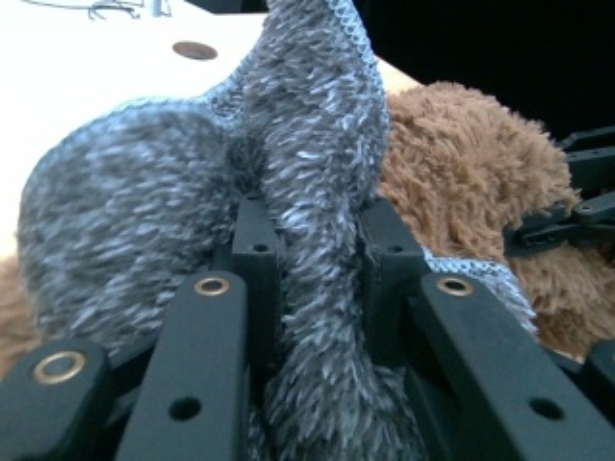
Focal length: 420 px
The offset in depth of the surface at (479,216) relative to the grey cloth seen at (300,173) is 0.09 m.
Between the surface at (260,131) and the surface at (535,350), the one that comes first in depth is the surface at (535,350).
Out of the surface at (396,400) and the surface at (106,369), closest to the camera is the surface at (106,369).
A straight line from the surface at (22,312) to the grey cloth seen at (300,173) would be 0.17 m long.
The surface at (22,312) is at a depth of 0.19 m.
The camera is separated from the surface at (271,333) by 0.08 m.
